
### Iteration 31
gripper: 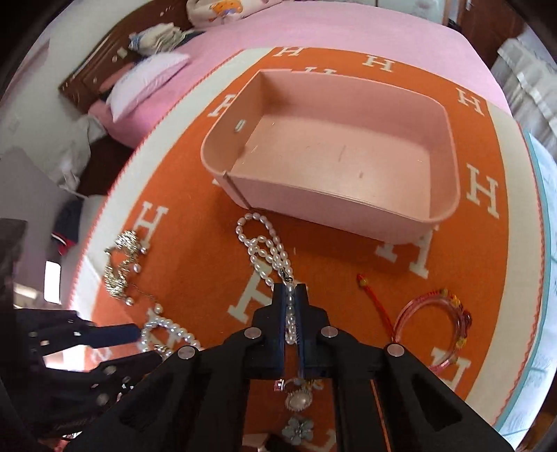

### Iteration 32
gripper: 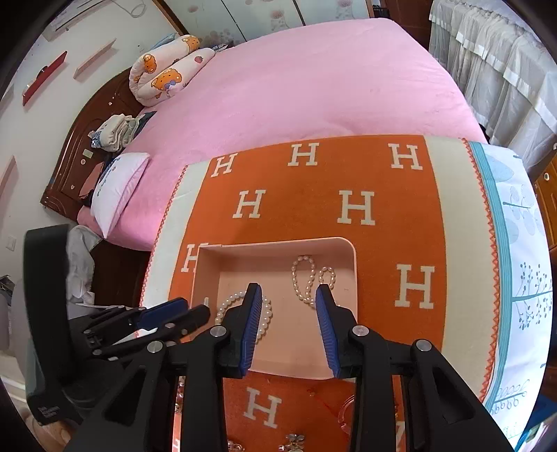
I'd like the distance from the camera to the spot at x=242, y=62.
94 cm

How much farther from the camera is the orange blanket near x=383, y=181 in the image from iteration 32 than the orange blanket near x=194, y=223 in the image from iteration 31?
11 cm

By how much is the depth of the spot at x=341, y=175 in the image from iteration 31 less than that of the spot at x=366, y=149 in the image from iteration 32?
14 cm

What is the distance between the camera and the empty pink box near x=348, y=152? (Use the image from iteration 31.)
14 cm

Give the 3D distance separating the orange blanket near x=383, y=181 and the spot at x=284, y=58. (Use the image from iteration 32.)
97 cm

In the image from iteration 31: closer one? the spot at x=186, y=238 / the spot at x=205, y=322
the spot at x=205, y=322

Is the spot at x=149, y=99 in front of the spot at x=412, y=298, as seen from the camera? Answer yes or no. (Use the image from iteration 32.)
no

